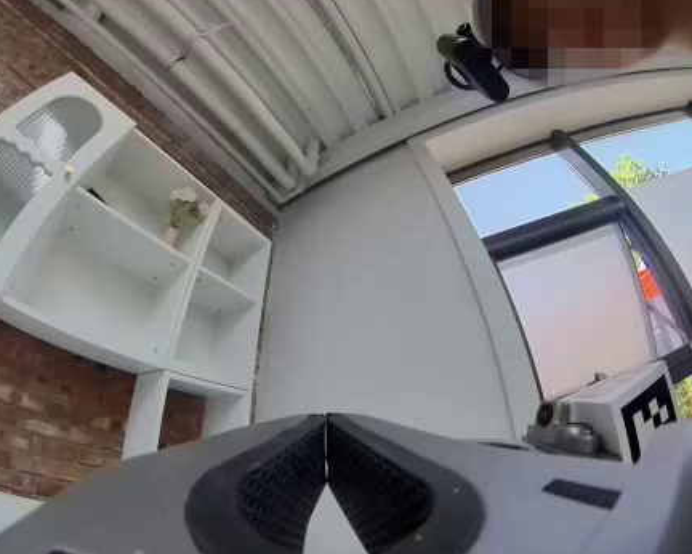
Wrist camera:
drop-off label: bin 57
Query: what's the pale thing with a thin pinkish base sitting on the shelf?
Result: It's a small bunch of pale flowers in a pinkish vase.
Query: How far is the small flower arrangement located at column 183, row 212 located from pixel column 346, row 234, in feet? Number only.
Result: 2.9
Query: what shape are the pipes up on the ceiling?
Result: They're long, round tubes.
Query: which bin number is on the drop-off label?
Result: The label says bin 57.
Query: Camera-to-small flower arrangement located at column 183, row 212 range, in feet? Number only.
Result: 2.4
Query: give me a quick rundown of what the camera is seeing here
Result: It's an indoor room seen from low down looking up, with the gripper's fingers at the bottom of the frame. A white shelving unit stands against a brick wall on the left, and there's a large dark-framed window on the right. White pipes run along the ceiling, and part of a person with a blurred-out face shows at the top right.
Query: Estimate how far pixel column 462, row 130 lies from pixel column 106, row 196 in the physical scene. Use feet. Number only.
Result: 6.6
